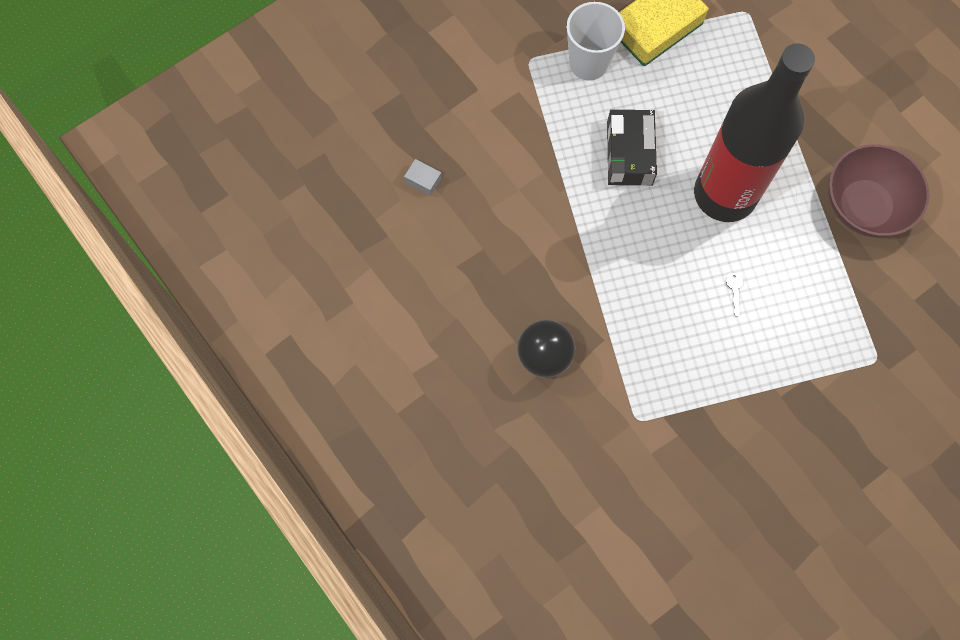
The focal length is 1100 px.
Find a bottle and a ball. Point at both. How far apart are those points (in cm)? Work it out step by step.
Bottle: pixel (754, 140), depth: about 110.0 cm
Ball: pixel (546, 348), depth: about 117.2 cm
Offset in the image plane: about 29.3 cm
Depth offset = 117.2 - 110.0 = 7.2 cm
Straight-line distance = sqrt(offset in the image plane^2 + depth offset^2) = sqrt(29.3^2 + 7.2^2) = 30.2 cm
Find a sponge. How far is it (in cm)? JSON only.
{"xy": [659, 25], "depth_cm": 132.2}
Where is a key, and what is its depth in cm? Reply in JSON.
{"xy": [735, 287], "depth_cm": 125.6}
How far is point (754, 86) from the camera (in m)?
1.10
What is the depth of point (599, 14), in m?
1.29
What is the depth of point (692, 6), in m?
1.33
